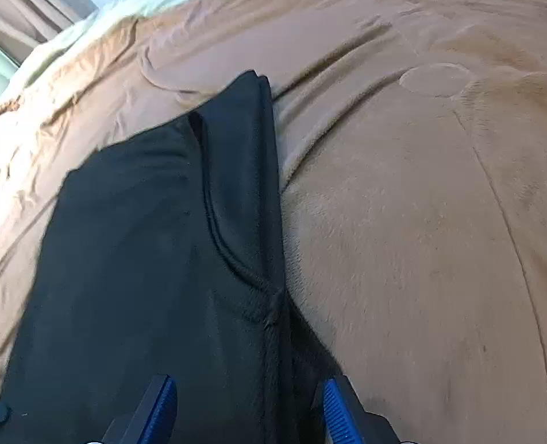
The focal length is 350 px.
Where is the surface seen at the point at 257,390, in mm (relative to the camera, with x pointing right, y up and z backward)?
(-6, -70, -142)

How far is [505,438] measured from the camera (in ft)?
0.307

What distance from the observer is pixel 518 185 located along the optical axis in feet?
0.492

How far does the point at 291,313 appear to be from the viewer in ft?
0.525

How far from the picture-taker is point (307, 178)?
0.208 metres

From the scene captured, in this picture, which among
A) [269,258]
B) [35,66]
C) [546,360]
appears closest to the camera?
[546,360]

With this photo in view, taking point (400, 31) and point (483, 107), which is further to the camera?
point (400, 31)

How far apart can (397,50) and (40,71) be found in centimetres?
107.0

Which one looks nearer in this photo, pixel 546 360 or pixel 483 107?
pixel 546 360

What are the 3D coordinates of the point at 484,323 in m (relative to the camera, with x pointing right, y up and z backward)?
(0.082, -0.035, -0.122)

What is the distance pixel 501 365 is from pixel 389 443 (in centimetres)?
6.7

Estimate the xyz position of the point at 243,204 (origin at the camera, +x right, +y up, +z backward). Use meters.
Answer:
(-0.017, 0.010, -0.211)

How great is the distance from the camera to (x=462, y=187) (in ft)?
0.532

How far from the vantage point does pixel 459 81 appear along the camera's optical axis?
0.688 ft

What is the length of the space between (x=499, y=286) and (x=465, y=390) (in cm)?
4.5

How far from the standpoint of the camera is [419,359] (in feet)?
0.410

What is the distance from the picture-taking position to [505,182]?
15.4 centimetres

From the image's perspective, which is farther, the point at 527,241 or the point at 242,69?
the point at 242,69

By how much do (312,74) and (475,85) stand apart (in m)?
0.131

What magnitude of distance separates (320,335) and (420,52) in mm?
226

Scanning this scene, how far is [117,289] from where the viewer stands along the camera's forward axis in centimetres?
22.4

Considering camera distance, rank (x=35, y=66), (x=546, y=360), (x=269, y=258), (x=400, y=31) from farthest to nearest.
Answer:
(x=35, y=66)
(x=400, y=31)
(x=269, y=258)
(x=546, y=360)

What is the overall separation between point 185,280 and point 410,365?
0.128 metres
